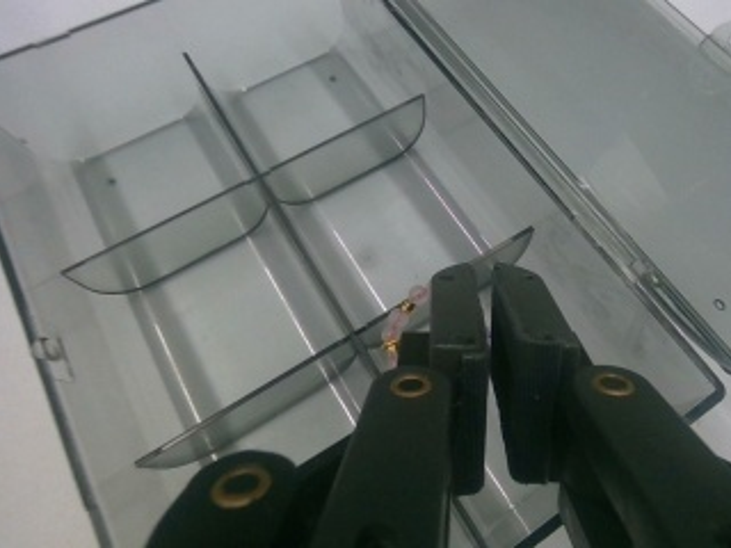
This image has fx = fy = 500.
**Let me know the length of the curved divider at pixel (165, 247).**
about 11.8 centimetres

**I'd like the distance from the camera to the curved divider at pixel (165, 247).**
about 15.2 centimetres

